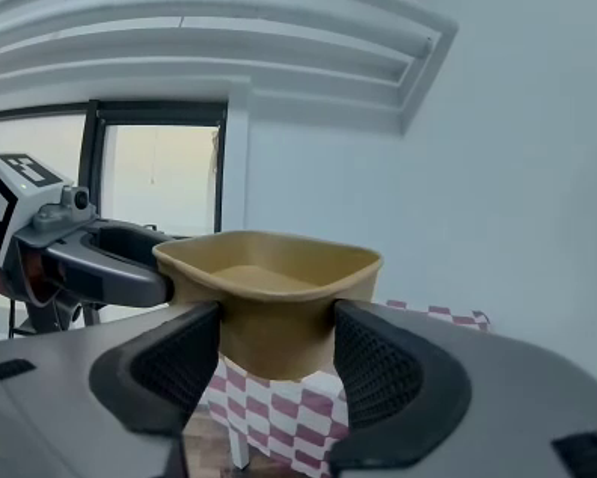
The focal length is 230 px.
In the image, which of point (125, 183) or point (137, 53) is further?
point (125, 183)

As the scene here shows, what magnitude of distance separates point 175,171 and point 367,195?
3.775 ft

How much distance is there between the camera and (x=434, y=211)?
1.09m

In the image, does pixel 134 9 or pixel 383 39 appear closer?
pixel 134 9

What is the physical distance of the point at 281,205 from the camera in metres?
1.15

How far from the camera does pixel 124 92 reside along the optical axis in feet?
3.02

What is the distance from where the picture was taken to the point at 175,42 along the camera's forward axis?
0.82 meters

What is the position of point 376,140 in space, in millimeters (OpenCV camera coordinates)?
(472, -564, 1236)

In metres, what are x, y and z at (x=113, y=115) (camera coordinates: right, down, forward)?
(-1.145, -0.710, 1.007)

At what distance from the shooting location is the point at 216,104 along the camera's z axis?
3.832 feet

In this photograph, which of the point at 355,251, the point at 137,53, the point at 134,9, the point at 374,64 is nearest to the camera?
the point at 355,251

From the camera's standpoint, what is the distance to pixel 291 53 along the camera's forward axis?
101.7cm

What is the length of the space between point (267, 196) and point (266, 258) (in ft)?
3.21

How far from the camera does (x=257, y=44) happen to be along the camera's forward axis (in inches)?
36.45

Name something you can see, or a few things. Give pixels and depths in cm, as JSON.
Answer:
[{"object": "container", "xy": [267, 258], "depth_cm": 18.2}]

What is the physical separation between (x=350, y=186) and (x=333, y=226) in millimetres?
245

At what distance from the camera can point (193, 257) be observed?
0.532 feet

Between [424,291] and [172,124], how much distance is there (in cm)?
176.1
